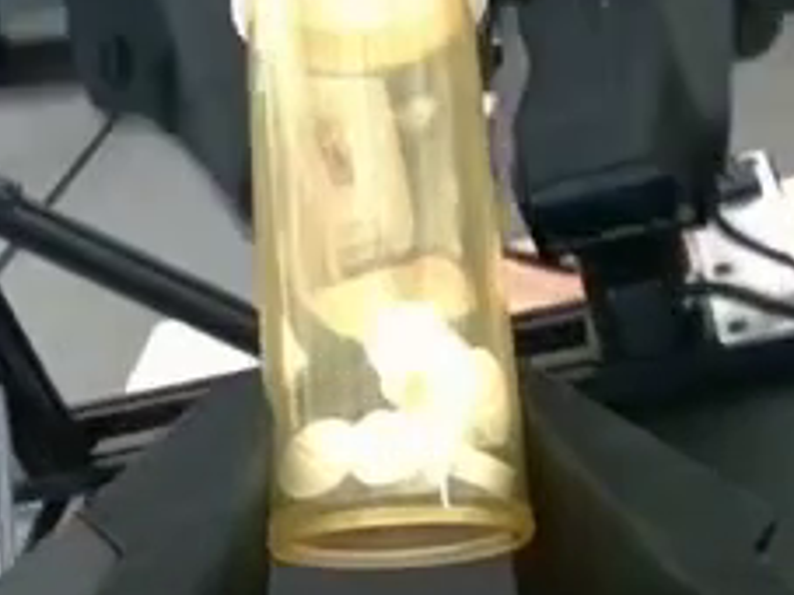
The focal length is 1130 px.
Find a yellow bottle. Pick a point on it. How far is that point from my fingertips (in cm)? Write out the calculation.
Where the fingertips would meet: at (381, 416), depth ≈ 10.9 cm
Yellow bottle: at (400, 495), depth ≈ 9.0 cm
Forward = object depth - fingertip depth = 9.0 - 10.9 = -1.9 cm
Right of the fingertips ≈ 0.0 cm
Down from the fingertips ≈ 0.3 cm
Straight-line distance = √(forward² + right² + down²) = √((-1.9)² + 0.0² + 0.3²) = 1.9 cm
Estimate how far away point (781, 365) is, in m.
0.557
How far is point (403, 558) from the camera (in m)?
0.096
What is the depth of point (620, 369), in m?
0.579
